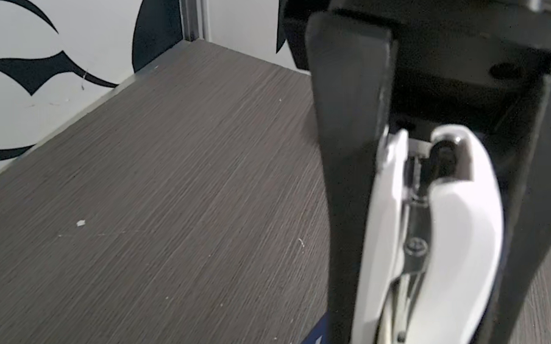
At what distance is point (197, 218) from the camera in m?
0.462

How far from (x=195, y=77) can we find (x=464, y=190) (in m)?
0.638

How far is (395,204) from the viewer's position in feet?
0.257

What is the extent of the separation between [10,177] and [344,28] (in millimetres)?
498

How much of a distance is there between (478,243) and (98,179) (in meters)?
0.483

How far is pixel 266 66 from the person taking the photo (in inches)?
28.25

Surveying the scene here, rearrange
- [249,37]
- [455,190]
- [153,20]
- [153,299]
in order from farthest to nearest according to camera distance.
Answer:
[249,37], [153,20], [153,299], [455,190]

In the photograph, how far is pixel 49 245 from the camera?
1.413 ft

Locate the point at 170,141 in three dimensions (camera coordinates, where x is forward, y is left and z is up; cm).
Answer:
(55.7, 12.2, 3.4)

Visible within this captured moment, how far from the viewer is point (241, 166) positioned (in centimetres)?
52.9

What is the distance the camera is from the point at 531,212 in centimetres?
7.6

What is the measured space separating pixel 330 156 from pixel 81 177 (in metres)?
0.463

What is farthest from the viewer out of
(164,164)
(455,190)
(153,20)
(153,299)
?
(153,20)

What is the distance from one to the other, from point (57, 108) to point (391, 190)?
1.886 ft

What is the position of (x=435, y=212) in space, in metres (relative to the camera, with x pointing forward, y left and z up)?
(0.073, -0.031, -0.007)

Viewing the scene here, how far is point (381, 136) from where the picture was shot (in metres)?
0.085

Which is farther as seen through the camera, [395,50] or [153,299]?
[153,299]

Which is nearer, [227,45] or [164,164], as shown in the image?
[164,164]

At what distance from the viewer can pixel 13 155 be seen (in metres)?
0.537

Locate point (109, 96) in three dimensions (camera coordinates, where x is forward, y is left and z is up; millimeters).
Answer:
(641, 217, 94)

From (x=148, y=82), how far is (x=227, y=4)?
0.197 m

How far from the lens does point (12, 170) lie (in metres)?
0.504
